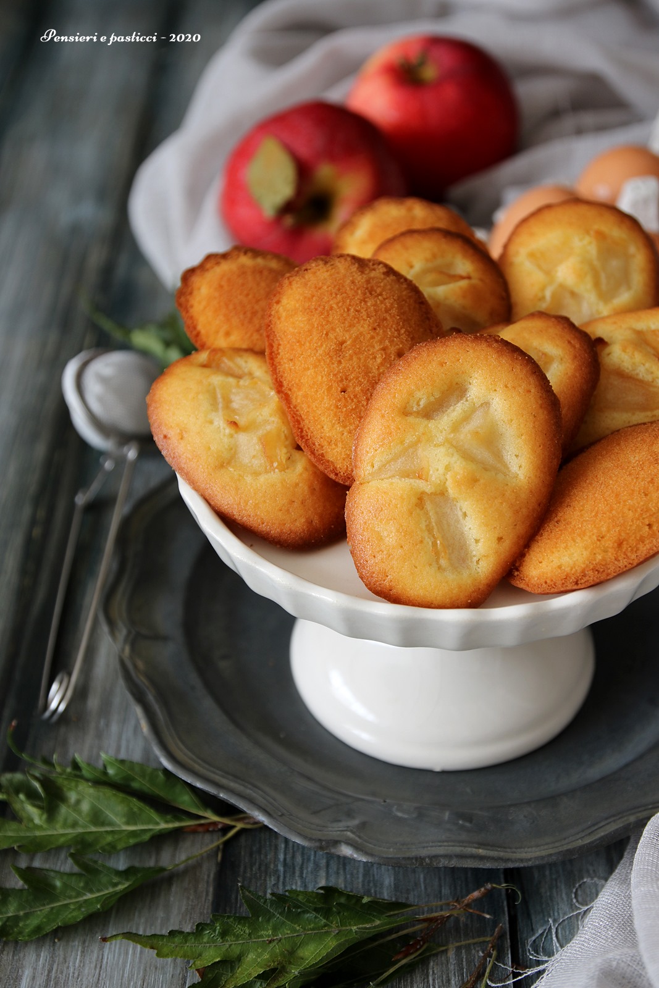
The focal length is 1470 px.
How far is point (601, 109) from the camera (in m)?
0.653
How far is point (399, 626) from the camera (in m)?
0.361
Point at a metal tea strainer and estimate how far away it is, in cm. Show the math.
Location: (118, 441)
Edges: (56, 719), (118, 352)
Span in pixels = √((118 - 56)² + (719 - 352)²) = 372 px
Actual span ≈ 13.4 cm
Distance from the camera = focal length × actual span / span in pixels = 1470 × 13.4 / 372 = 53.0 cm
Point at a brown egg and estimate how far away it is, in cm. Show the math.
Location: (523, 212)
Edges: (488, 242), (565, 186)
Span in pixels = √((565 - 488)² + (242 - 186)²) = 95 px
Actual span ≈ 3.5 cm
Distance from the camera = focal length × actual span / span in pixels = 1470 × 3.5 / 95 = 54.2 cm
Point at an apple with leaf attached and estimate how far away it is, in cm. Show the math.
Location: (306, 179)
Edges: (224, 222), (382, 138)
Span in pixels = √((382 - 224)² + (222 - 138)²) = 179 px
Actual span ≈ 7.1 cm
Distance from the camera = focal length × actual span / span in pixels = 1470 × 7.1 / 179 = 58.3 cm
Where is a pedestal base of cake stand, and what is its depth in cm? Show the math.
Location: (441, 696)
Edges: (296, 686), (584, 699)
Span in pixels = √((584 - 296)² + (699 - 686)²) = 288 px
Actual span ≈ 8.4 cm
Distance from the camera = focal length × actual span / span in pixels = 1470 × 8.4 / 288 = 42.9 cm
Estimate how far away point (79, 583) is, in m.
0.499
